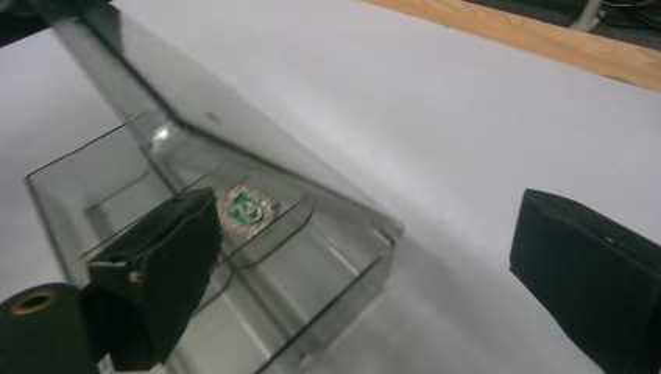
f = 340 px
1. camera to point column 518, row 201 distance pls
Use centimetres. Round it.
21 centimetres.
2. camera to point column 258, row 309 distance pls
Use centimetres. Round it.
18 centimetres.
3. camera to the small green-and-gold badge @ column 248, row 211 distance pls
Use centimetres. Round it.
22 centimetres.
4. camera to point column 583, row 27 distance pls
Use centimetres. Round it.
134 centimetres.
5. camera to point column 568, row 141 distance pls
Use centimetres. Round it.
24 centimetres.
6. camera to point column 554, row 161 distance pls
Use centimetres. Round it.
23 centimetres.
